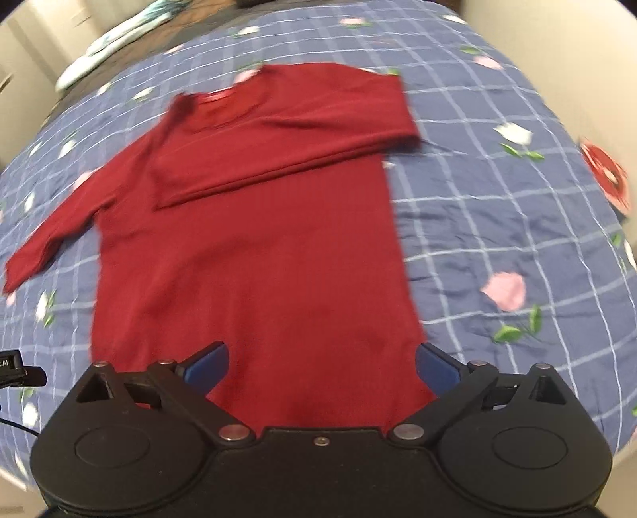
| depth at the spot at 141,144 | 392 millimetres |
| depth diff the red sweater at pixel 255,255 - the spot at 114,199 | -69 millimetres |
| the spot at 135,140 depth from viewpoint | 411 millimetres |
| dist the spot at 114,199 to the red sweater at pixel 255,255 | 273 millimetres |
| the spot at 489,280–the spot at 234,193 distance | 294 millimetres |
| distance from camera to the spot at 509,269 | 262 millimetres |
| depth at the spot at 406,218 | 296 millimetres |
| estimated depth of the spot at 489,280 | 263 millimetres |
